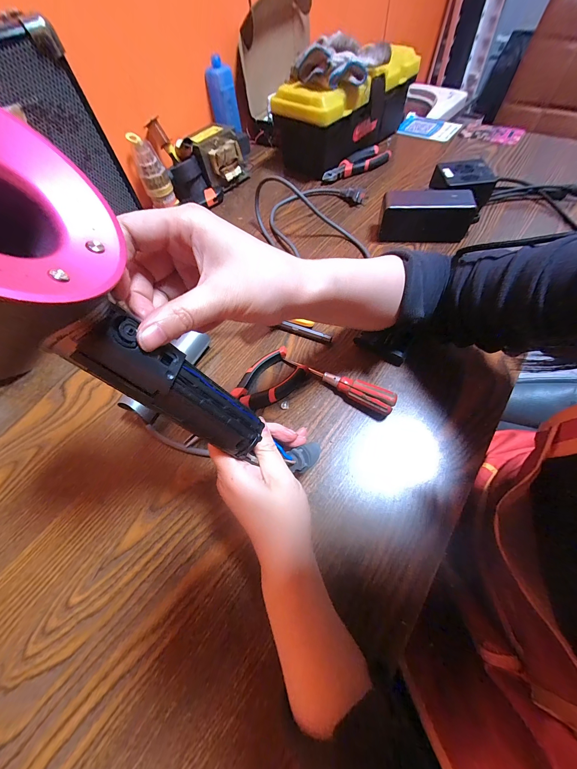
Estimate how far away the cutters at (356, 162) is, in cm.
56.2
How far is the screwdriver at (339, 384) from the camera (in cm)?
31.6
